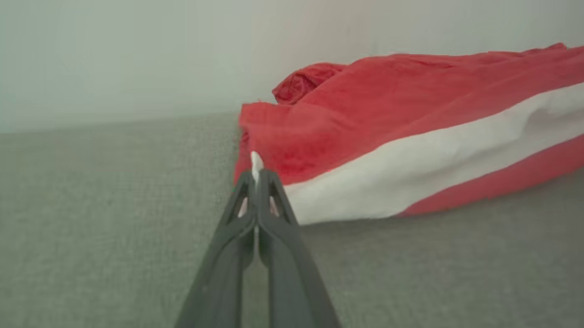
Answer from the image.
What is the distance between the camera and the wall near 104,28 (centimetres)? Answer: 29.4 centimetres
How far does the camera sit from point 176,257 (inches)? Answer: 5.3 inches
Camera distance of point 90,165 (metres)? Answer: 0.193 metres
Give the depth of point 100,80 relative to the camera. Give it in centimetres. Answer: 31.8 centimetres
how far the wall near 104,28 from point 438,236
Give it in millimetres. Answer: 356 millimetres
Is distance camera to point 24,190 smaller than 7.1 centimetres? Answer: No
